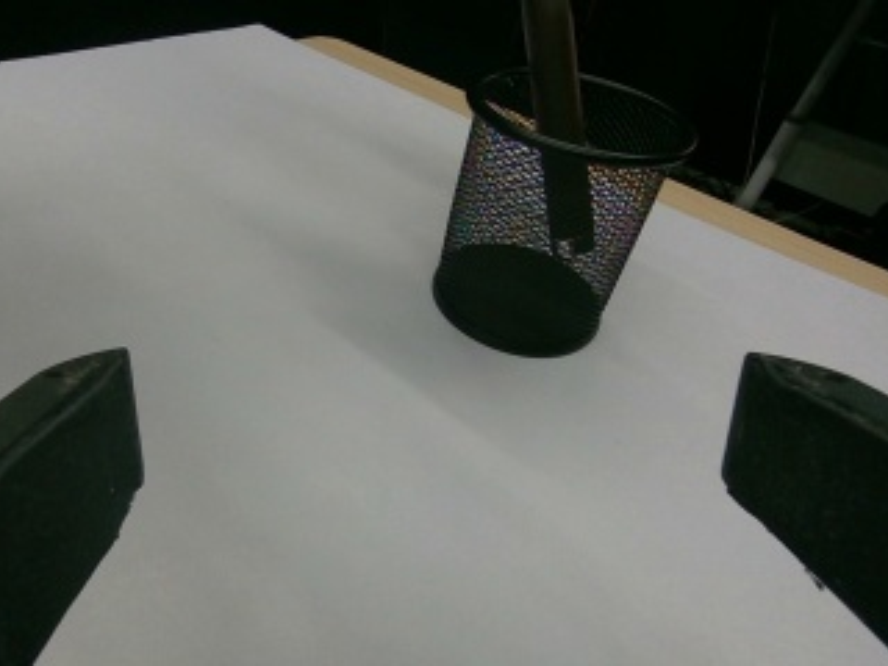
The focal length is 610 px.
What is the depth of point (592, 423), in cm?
24.5
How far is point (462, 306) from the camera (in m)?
0.27
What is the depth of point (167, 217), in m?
0.32
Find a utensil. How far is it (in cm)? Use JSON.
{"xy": [559, 95], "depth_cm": 23.3}
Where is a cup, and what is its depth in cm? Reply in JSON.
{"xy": [545, 226], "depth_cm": 22.9}
